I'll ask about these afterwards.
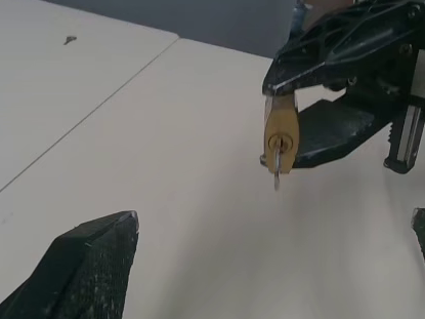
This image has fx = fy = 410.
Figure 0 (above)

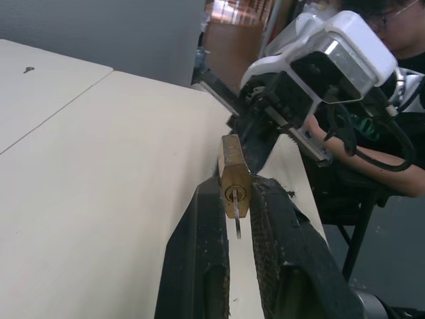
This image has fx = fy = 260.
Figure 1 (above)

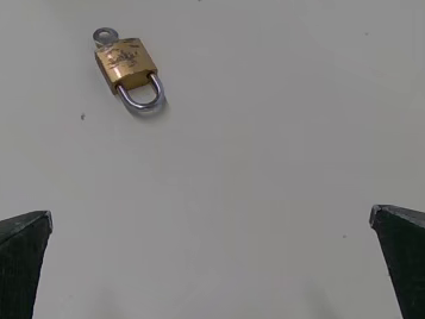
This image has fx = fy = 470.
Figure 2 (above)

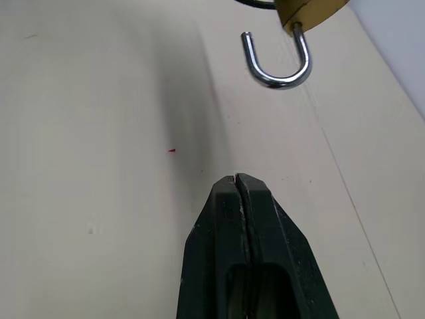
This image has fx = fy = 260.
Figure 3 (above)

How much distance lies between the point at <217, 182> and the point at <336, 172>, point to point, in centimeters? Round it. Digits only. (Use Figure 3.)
26

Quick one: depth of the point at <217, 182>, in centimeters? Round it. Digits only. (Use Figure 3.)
9

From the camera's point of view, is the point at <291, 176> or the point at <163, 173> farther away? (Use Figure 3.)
point at <291, 176>

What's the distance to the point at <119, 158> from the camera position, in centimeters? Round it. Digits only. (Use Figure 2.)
20

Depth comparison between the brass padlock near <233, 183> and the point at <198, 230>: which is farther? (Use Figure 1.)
brass padlock near <233, 183>

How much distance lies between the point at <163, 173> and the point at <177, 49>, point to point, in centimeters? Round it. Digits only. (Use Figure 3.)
16

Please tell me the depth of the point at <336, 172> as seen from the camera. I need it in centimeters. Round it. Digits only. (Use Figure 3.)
30

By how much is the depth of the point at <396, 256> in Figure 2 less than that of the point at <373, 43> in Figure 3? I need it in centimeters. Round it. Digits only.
41

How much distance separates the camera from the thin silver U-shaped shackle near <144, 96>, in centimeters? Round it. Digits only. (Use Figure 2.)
22

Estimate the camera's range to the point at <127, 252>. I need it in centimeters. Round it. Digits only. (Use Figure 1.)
23

